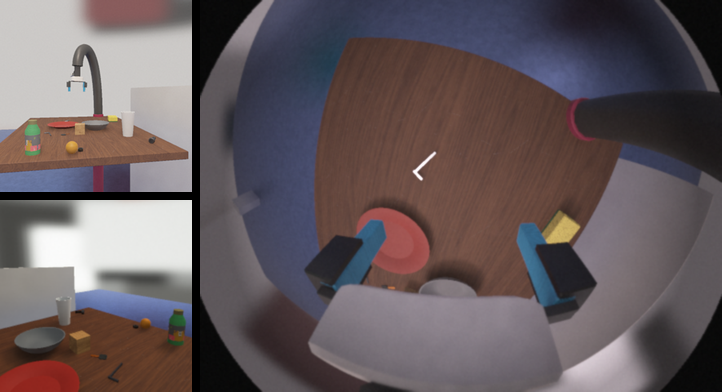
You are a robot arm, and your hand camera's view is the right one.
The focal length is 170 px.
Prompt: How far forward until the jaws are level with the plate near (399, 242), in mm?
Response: Around 204 mm to go.

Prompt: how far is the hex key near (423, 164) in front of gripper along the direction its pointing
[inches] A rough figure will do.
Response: Looks like 8 in.

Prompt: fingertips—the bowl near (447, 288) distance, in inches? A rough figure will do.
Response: It's 15 in.

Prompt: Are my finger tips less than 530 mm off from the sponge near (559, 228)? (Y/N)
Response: Y

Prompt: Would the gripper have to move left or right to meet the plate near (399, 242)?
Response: Easy: left.

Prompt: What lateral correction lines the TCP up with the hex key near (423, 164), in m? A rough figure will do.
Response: 0.07 m to the left, approximately.

